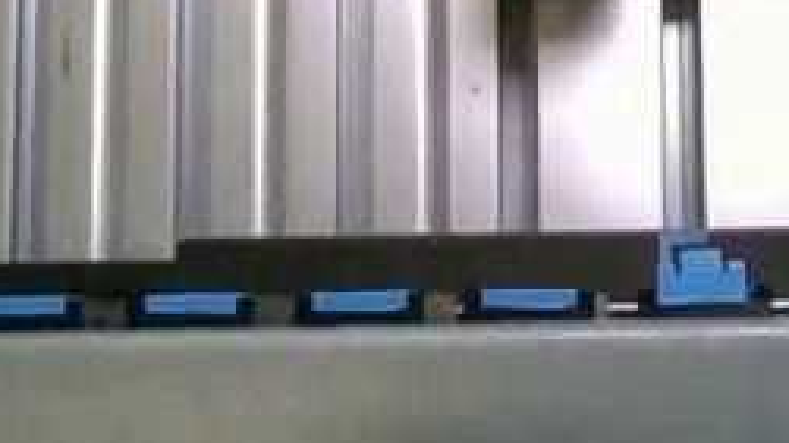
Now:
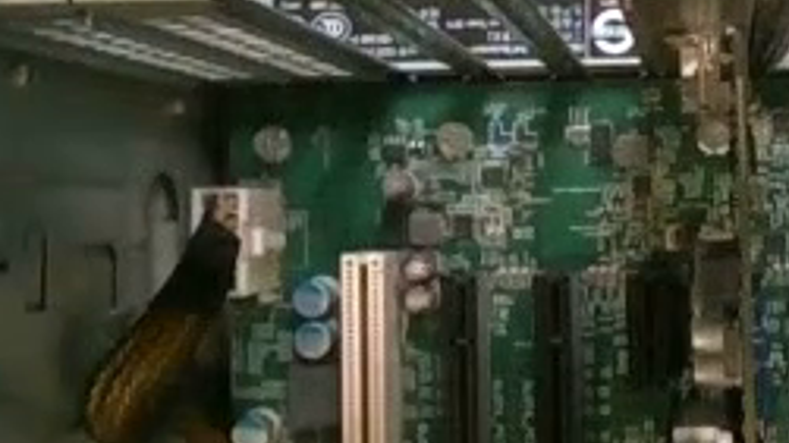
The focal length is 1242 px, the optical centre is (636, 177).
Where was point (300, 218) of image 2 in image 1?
out of view
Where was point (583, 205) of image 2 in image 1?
out of view
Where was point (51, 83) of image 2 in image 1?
out of view
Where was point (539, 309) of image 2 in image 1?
out of view
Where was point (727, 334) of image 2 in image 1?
out of view
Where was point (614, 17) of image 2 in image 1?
out of view
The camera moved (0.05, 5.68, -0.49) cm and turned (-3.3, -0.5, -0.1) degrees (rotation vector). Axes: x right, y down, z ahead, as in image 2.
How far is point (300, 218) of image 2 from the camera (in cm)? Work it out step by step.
In image 1: out of view, so can't triangulate
Depth ~ 28.0 cm
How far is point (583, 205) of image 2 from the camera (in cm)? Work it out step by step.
In image 1: out of view, so can't triangulate
Depth ~ 27.7 cm
